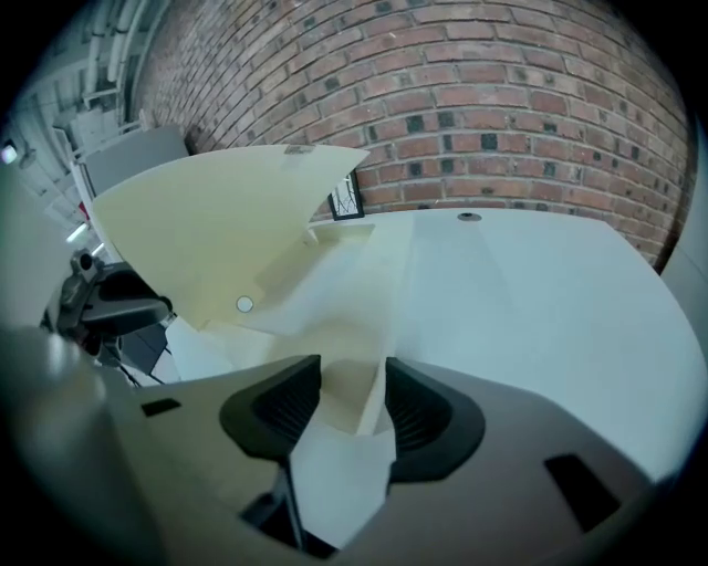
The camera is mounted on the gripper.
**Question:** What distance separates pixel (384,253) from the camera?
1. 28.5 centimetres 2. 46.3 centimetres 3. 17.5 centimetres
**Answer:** 3.

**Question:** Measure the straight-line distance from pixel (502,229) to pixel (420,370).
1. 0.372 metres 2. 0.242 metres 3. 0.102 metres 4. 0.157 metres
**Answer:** 1.

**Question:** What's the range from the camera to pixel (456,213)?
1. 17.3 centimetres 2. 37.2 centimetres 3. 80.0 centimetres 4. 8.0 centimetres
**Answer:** 2.

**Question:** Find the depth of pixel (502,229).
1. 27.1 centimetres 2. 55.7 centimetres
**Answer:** 1.

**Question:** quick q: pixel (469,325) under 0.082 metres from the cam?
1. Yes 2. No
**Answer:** 2.

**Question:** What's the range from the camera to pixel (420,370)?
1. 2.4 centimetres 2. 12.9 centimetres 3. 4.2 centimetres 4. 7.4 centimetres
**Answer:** 4.

